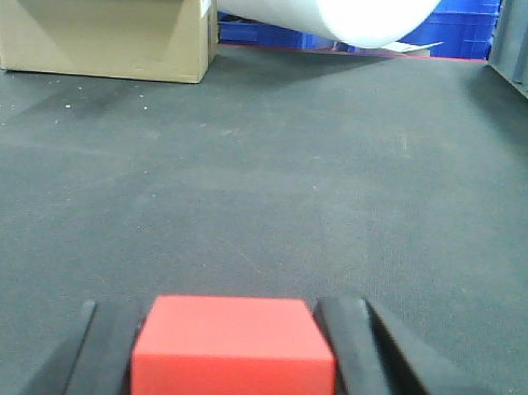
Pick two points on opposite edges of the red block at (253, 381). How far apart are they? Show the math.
Actual size ≈ 3.3 cm
Endpoints: (132, 381), (334, 381)
Apparent size = 334 − 132 = 202 px
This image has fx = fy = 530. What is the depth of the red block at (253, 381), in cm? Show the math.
Distance = focal length × actual size ÷ apparent size = 530 × 3.3 ÷ 202 = 8.7 cm
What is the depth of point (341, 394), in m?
0.085
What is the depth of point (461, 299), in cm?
51.0
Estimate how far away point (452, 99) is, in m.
1.013
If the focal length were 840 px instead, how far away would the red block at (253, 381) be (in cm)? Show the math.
Distance = focal length × actual size ÷ apparent size = 840 × 3.3 ÷ 202 = 13.7 cm
